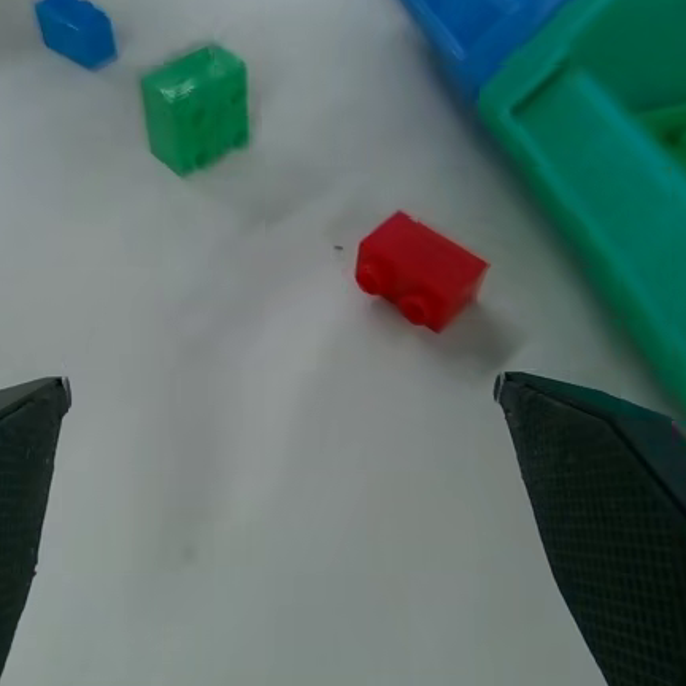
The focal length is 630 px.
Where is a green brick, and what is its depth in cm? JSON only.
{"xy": [196, 94], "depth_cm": 20.3}
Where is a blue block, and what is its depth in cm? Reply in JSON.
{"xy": [77, 30], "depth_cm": 25.6}
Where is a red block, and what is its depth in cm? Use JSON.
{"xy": [412, 265], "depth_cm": 17.9}
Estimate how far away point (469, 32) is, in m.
0.208
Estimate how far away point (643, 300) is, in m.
0.151
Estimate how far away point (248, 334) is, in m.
0.189
